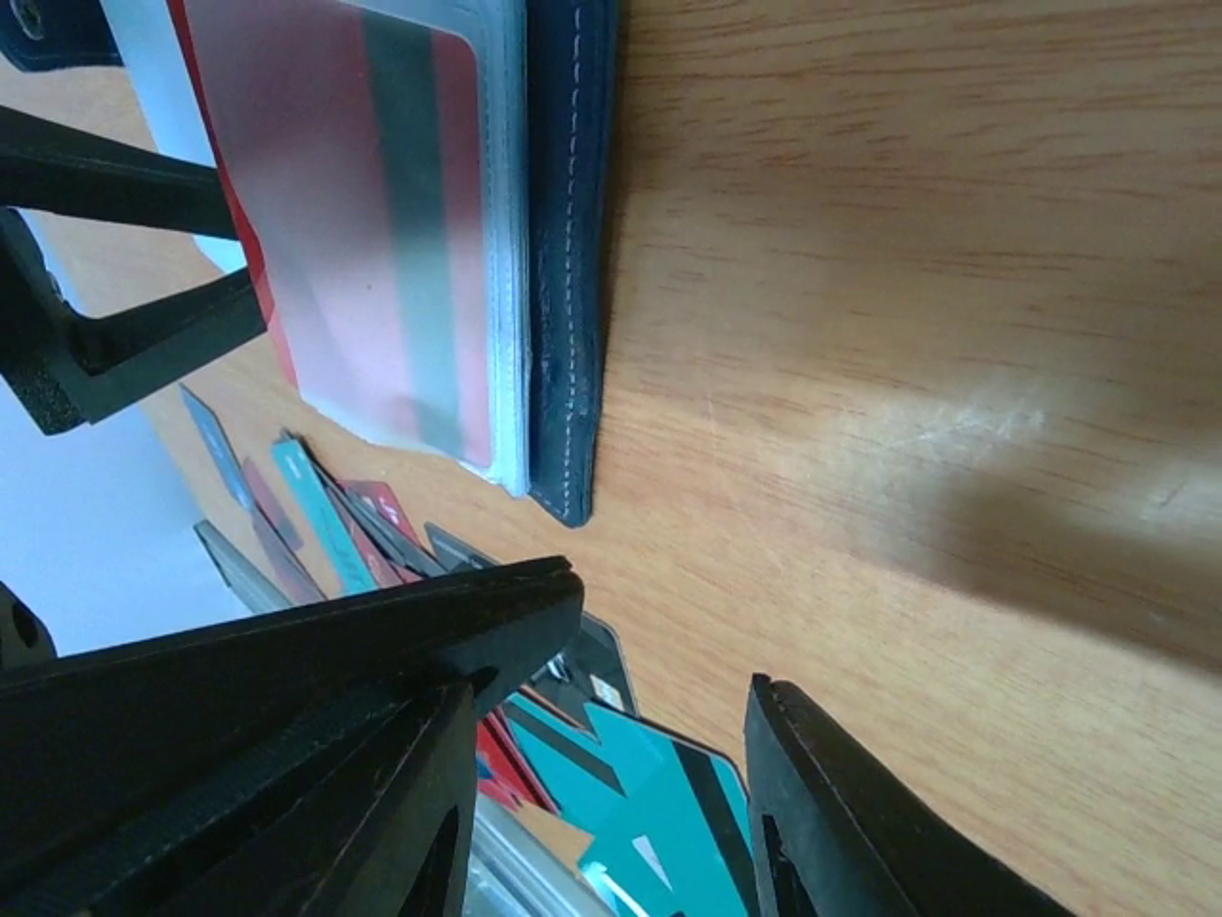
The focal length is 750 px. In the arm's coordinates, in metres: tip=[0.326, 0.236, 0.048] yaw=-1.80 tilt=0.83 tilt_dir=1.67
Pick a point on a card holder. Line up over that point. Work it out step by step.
Card holder: pixel (569, 37)
Going straight down, the gripper lands at: (788, 563)
Error right in the image ≈ -0.037 m
Error up in the image ≈ 0.068 m
Image right, in the arm's axes = (cos(yaw), sin(yaw)) = (cos(-1.80), sin(-1.80)) = (-0.227, -0.974)
Image up, in the arm's axes = (-sin(yaw), cos(yaw)) = (0.974, -0.227)
Move = error right × image right + error up × image up = -0.037 × (-0.227, -0.974) + 0.068 × (0.974, -0.227) = (0.075, 0.021) m
New position = tip + move = (0.326, 0.236) + (0.075, 0.021) = (0.401, 0.257) m
Length of the move = √(0.075² + 0.021²) = 0.078 m
Lined up before the move (within 0.02 m)? 0.078 ≥ 0.02, so no
